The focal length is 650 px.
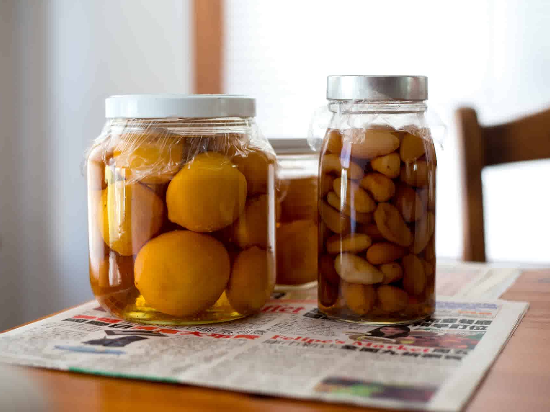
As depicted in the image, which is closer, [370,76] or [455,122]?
[370,76]

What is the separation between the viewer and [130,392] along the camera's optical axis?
0.45 m

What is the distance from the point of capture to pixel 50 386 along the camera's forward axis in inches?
18.1

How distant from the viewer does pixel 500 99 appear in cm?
189

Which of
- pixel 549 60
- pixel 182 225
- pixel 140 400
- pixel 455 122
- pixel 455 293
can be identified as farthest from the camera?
pixel 549 60

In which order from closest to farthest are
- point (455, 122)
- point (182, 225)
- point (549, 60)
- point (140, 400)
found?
1. point (140, 400)
2. point (182, 225)
3. point (455, 122)
4. point (549, 60)

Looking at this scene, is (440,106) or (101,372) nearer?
(101,372)

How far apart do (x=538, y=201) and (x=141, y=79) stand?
127cm

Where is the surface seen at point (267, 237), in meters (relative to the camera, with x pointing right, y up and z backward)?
(-0.01, -0.03, -0.65)

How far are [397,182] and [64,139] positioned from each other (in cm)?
173

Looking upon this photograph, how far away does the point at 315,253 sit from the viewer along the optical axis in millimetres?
782

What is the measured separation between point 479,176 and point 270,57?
1.12 m

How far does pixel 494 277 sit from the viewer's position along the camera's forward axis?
0.89 m

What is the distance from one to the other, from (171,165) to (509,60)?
155 cm

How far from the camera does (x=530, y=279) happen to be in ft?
2.87

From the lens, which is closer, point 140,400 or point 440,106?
point 140,400

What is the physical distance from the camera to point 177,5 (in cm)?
207

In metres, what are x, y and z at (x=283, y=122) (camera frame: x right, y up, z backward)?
(0.03, 0.27, -2.12)

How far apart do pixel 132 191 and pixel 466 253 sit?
0.75 meters

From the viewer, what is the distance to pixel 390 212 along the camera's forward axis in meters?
0.59

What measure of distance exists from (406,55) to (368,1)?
208 mm

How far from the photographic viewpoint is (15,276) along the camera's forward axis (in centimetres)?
212

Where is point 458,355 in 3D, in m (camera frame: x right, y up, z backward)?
(0.15, -0.12, -0.52)
